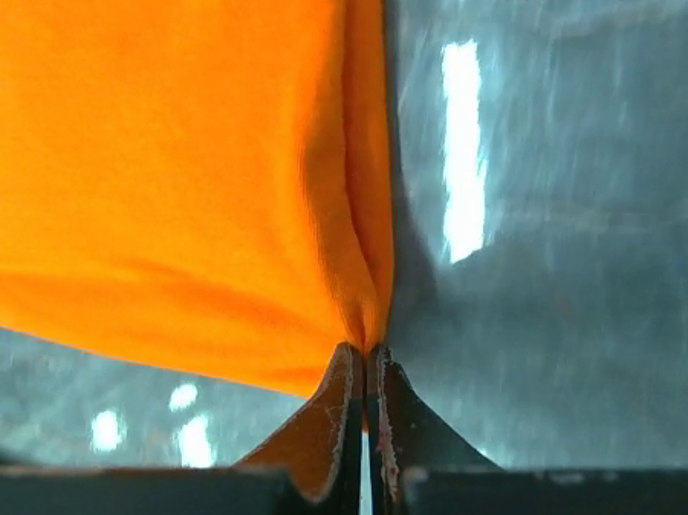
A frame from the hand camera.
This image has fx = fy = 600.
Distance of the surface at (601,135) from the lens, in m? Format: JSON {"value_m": 0.115}
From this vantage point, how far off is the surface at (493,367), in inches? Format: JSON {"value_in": 5.7}
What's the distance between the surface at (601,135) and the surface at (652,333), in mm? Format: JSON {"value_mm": 43}
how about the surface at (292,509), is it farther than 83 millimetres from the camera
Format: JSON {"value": false}
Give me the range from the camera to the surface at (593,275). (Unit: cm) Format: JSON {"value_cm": 12.5}
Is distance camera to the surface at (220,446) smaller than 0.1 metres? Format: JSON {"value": false}
